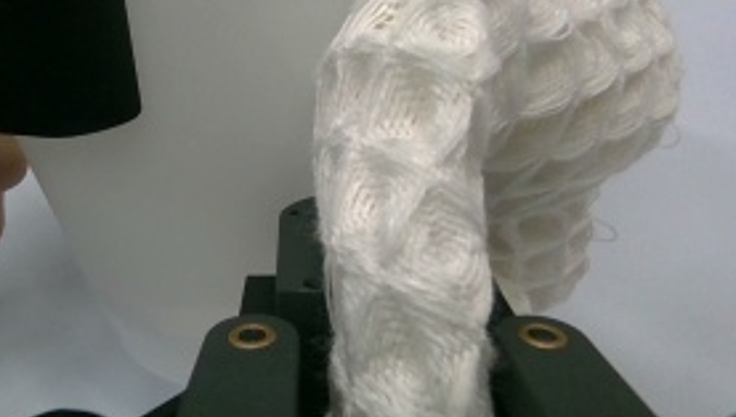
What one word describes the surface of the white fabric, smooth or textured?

Textured

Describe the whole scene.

A piece of white, textured fabric is bunched up between the dark jaws of a gripper. Behind it is a large, smooth white object, with a black shape at the upper left. The background is plain and pale.

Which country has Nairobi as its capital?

Kenya

What's the distance from my viewpoint to point (450, 383) in millimetres?

Roughly 67 mm from the viewpoint.

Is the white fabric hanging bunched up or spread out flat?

Bunched up and hanging

